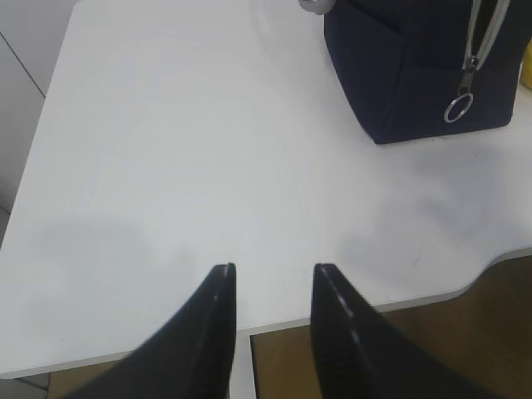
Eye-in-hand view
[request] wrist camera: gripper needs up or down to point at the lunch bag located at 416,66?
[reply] Up.
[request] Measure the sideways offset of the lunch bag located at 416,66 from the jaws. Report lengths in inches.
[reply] 5 inches to the right.
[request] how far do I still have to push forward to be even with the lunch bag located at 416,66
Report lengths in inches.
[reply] 10 inches.
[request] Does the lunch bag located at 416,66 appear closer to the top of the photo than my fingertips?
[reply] Yes.
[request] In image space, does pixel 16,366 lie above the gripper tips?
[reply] No.
